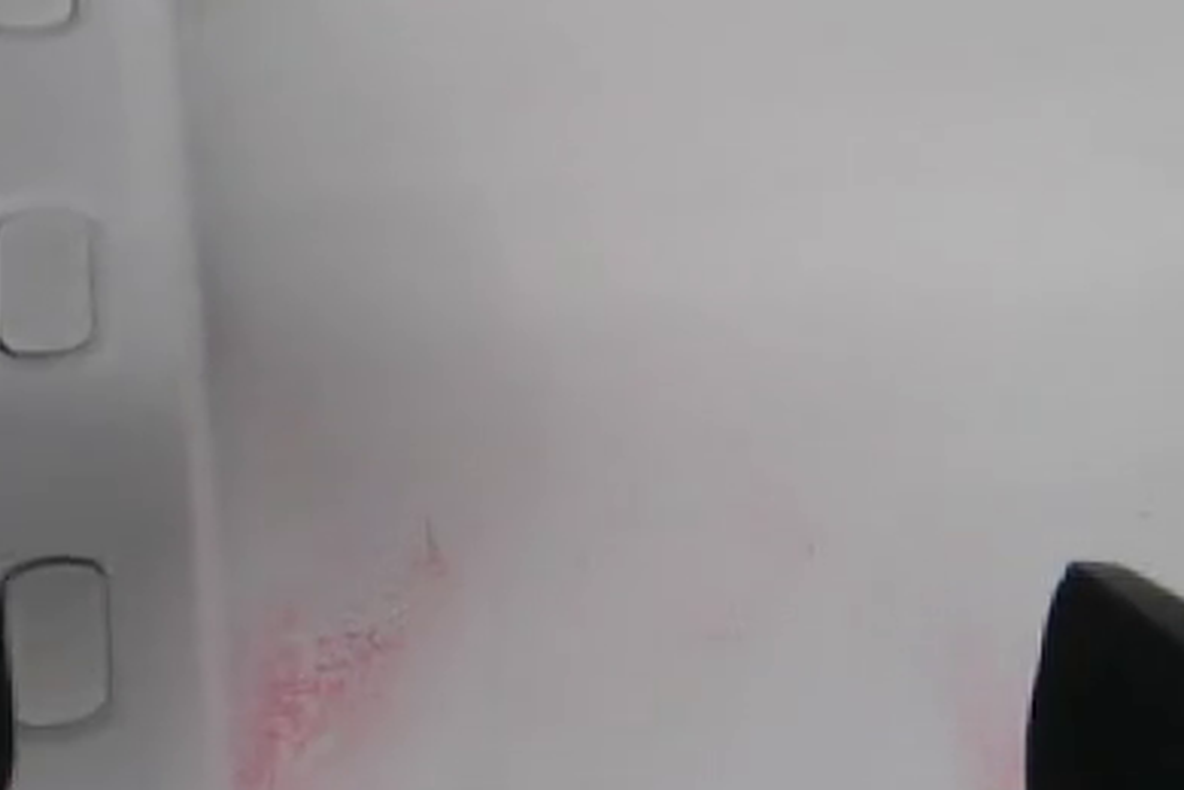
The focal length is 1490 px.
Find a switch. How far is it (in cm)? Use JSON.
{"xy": [59, 600], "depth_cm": 16.7}
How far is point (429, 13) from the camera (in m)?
0.221
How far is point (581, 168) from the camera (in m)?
0.218
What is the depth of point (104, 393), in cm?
17.4
